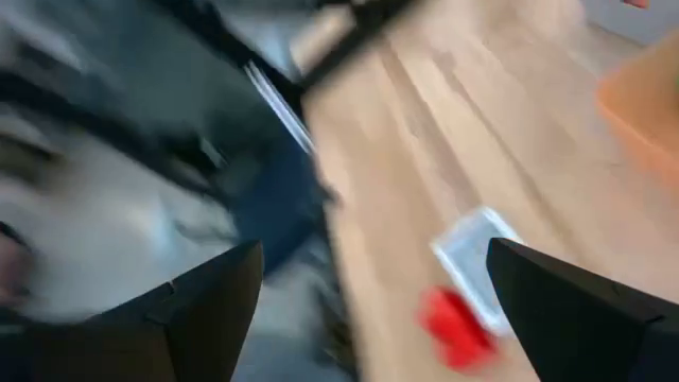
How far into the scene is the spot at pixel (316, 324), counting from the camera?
35.2 cm
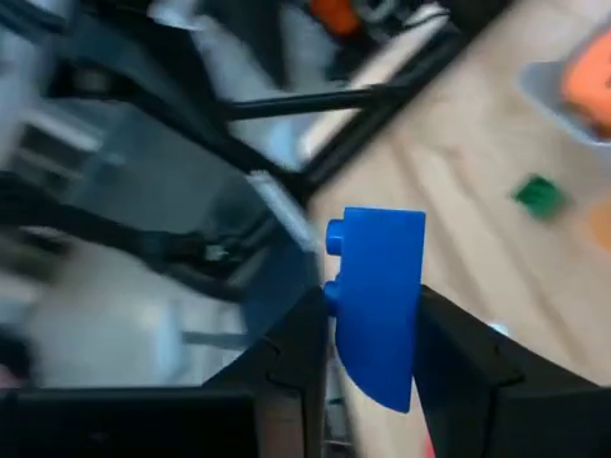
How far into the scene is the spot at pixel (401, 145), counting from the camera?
56.4 cm
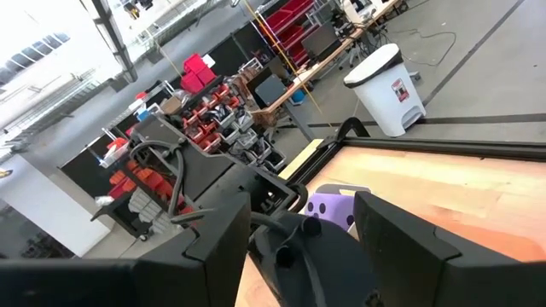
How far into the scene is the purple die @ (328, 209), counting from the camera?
42.9 cm
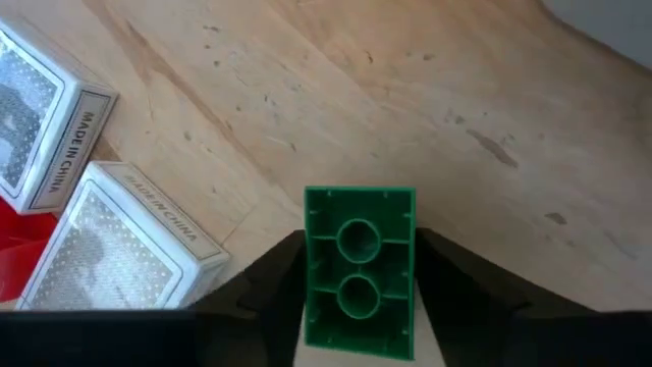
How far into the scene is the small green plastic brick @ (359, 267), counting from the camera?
9.7 cm
